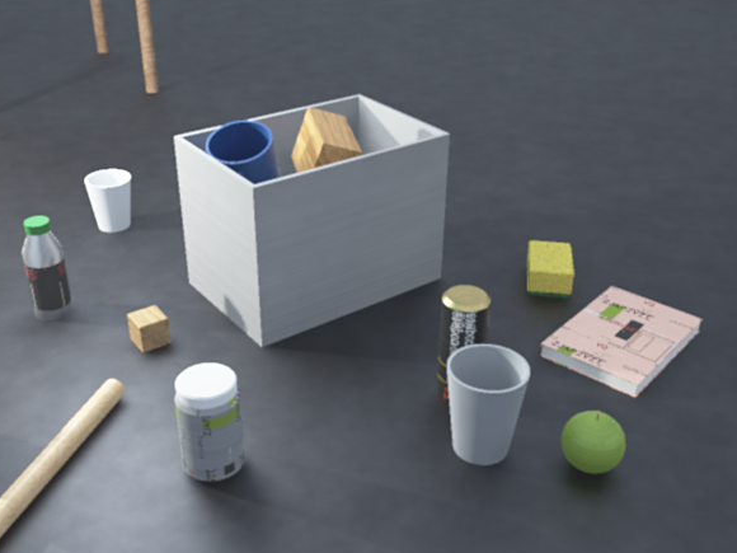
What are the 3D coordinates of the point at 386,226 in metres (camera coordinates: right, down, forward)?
(0.024, -0.066, 1.151)

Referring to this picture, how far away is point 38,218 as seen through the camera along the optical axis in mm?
1113

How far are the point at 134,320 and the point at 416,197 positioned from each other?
1.306 ft

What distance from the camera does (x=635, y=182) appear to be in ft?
5.145

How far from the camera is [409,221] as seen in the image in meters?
1.173

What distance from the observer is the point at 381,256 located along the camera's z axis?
1167 millimetres

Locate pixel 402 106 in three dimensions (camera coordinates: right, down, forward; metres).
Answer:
(0.074, -0.375, 1.918)

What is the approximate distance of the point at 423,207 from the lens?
3.867ft

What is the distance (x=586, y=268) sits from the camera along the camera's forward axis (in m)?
1.289

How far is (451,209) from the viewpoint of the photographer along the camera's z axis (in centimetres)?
146.2

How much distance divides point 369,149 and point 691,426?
0.603 meters

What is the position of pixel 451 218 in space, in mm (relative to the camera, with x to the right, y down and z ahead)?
(137, -96, 1433)

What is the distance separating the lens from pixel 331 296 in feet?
3.741

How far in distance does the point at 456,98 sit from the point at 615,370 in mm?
1068

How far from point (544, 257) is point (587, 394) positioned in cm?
26.6

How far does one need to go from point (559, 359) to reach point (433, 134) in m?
0.341

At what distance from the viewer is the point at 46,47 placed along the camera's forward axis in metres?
2.297
